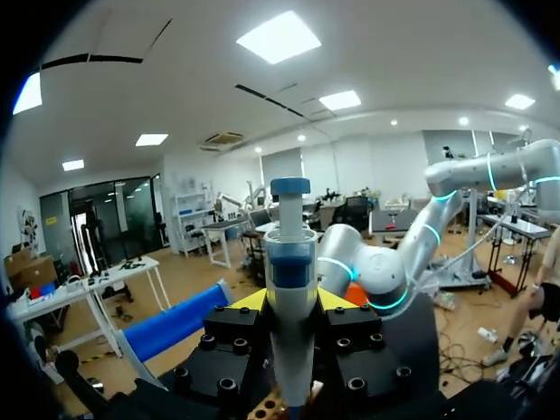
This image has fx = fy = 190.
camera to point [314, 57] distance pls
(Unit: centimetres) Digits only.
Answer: 154.4
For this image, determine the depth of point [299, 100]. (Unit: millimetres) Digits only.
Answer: 2685
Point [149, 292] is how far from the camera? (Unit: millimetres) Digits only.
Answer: 2310
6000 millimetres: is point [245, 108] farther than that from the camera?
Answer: no
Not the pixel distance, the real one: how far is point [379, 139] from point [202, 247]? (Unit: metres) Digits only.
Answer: 5.426
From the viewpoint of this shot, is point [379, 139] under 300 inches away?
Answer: yes
